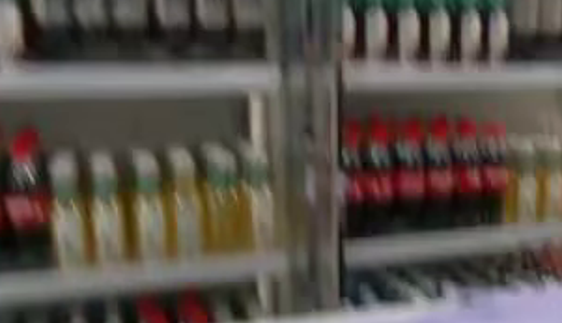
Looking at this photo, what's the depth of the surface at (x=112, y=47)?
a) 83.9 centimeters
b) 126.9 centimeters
a
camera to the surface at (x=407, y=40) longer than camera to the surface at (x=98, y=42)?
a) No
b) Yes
b
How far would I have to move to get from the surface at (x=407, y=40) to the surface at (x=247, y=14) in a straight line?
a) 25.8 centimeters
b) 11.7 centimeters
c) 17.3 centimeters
a
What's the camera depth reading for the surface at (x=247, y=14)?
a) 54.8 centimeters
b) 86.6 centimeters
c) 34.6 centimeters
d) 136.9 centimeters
b
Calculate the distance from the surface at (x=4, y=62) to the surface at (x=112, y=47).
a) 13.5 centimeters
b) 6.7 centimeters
a
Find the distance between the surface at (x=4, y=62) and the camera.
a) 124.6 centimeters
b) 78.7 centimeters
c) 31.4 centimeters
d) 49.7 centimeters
b
